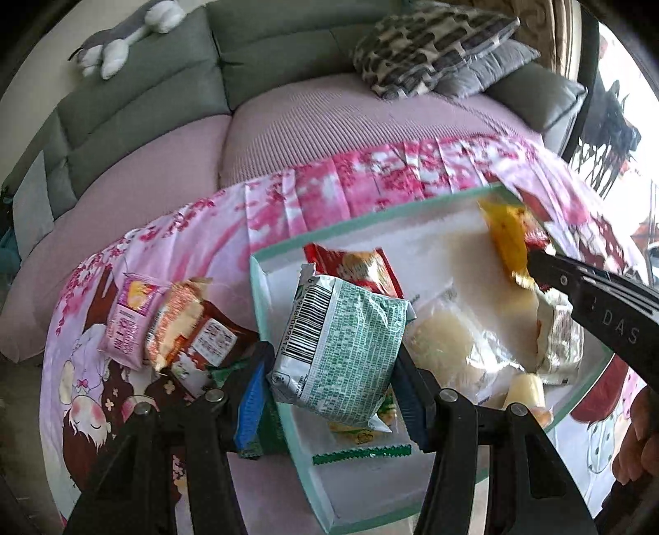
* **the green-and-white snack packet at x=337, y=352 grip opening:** 5 cm
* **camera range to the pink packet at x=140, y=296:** 21 cm
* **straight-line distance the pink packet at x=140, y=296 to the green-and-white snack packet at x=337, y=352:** 23 cm
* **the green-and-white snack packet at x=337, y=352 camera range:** 10 cm
